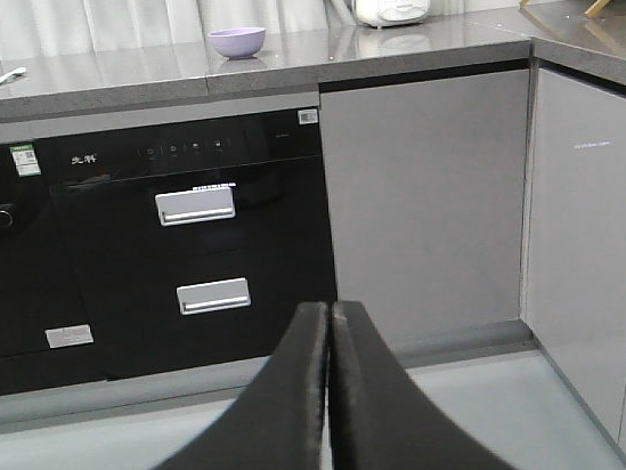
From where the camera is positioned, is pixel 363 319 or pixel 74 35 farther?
pixel 74 35

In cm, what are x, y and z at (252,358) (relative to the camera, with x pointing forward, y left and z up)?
(146.8, 15.2, -31.3)

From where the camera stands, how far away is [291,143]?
120.3cm

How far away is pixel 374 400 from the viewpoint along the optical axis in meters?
0.08

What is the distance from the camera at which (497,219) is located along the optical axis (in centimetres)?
135.0

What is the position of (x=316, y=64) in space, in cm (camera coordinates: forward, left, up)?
(113.7, -0.7, 34.7)

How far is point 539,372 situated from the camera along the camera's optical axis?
4.856ft

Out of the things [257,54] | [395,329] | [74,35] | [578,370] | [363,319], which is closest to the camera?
[363,319]

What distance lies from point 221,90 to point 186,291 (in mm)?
493

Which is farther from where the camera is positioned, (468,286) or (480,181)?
(468,286)

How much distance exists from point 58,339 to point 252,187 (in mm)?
598

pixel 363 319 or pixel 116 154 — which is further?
pixel 116 154

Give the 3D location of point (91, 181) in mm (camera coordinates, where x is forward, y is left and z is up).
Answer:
(1220, 468, 113)

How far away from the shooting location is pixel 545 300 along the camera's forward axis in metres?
1.34

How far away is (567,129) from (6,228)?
1.18 meters

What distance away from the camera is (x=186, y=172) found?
1230 mm

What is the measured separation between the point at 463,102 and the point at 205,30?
882mm

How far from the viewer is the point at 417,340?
1.52m

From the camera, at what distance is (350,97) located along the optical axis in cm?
117.2

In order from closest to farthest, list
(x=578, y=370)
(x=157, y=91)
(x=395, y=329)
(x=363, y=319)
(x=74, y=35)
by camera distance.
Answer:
1. (x=363, y=319)
2. (x=157, y=91)
3. (x=578, y=370)
4. (x=395, y=329)
5. (x=74, y=35)

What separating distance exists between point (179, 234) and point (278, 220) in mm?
225

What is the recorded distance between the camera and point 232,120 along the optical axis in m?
1.17

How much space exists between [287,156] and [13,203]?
0.58 m
